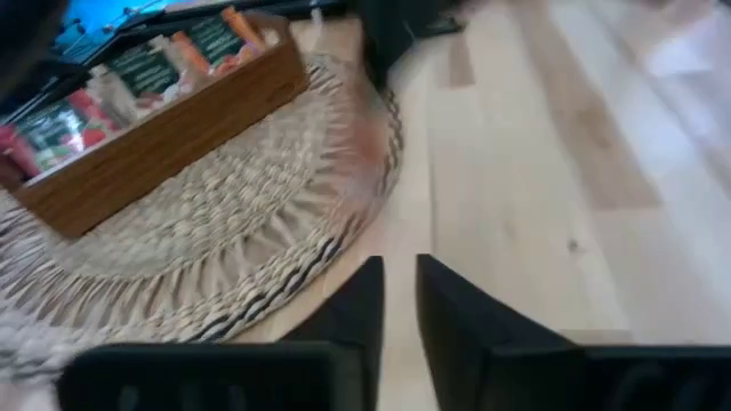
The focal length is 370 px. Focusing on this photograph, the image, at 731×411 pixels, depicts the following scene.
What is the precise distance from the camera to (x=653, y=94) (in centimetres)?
27.6

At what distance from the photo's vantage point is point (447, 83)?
336 millimetres

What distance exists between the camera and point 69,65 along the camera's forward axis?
1.538 feet

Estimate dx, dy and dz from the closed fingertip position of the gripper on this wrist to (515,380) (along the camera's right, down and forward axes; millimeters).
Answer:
(10, 4, -61)

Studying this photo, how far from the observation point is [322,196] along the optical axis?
0.846 ft

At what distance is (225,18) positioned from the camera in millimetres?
349

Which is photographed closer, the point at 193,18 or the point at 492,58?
the point at 492,58

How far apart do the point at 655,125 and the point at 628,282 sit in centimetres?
13.7

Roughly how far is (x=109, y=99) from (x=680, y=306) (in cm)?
39.8

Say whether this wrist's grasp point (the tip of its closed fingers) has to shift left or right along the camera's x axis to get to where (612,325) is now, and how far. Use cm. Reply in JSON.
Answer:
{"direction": "right", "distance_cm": 10.5}

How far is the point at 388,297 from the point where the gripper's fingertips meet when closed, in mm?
97

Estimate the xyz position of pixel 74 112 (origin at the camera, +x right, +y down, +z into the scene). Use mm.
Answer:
(-228, -75, 285)

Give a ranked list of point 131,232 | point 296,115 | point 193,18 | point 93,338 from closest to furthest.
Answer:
point 93,338, point 131,232, point 296,115, point 193,18

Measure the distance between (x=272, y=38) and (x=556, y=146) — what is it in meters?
0.267

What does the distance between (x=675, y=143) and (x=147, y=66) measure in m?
0.403

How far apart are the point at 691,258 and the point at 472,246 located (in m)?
0.108

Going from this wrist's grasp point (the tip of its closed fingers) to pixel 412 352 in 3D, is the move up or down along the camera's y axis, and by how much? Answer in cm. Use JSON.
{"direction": "down", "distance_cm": 5.1}

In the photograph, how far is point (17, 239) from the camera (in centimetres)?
28.8

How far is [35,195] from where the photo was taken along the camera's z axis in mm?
244

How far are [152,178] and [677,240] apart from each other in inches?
13.84

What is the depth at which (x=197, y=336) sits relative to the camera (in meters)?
0.201

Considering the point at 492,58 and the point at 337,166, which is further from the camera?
the point at 492,58

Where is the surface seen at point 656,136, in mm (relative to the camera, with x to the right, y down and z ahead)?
(195, -49, 247)

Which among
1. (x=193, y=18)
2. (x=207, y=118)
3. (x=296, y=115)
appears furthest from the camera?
(x=193, y=18)

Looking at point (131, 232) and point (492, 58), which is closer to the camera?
point (131, 232)

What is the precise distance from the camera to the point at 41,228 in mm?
291

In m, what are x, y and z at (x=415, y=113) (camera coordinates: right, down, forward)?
(0.040, -0.081, 0.313)
